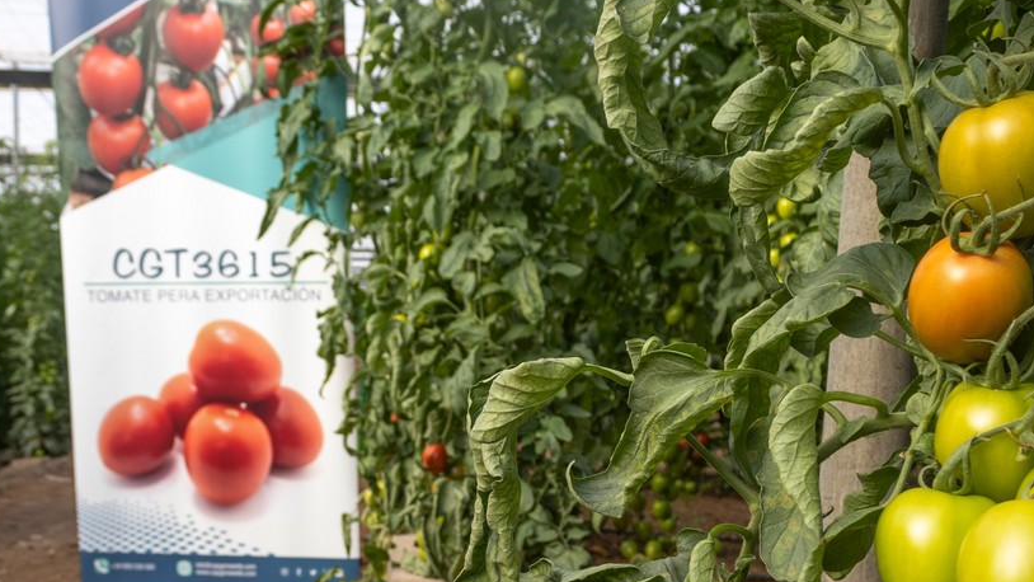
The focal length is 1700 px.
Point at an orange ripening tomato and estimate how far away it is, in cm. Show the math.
Position in the image: (1002, 156)
Edges: (977, 212), (1033, 90)
Span in pixels = √((1033 − 977)² + (212 − 90)²) = 134 px
Actual span ≈ 7.6 cm
Distance = focal length × actual span ÷ span in pixels = 1700 × 7.6 ÷ 134 = 96.4 cm
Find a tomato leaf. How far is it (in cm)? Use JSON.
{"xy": [630, 84], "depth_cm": 106.1}
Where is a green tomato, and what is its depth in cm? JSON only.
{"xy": [1027, 575], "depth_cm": 86.6}
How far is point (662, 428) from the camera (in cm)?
105.6
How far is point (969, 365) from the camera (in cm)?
101.9
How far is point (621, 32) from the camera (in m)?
1.025
